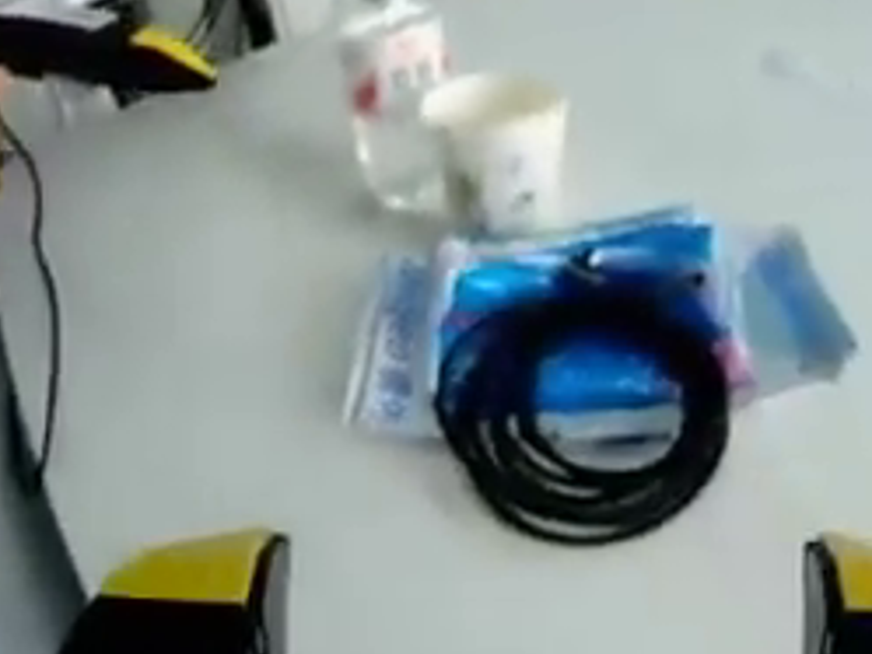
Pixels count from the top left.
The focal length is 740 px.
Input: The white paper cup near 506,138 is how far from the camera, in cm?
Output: The depth is 34.9 cm.
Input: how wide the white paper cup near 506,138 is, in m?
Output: Looks like 0.059 m.
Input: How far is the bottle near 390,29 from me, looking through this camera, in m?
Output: Around 0.380 m.
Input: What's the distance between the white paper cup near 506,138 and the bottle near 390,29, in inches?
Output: Roughly 3.7 in in a straight line.
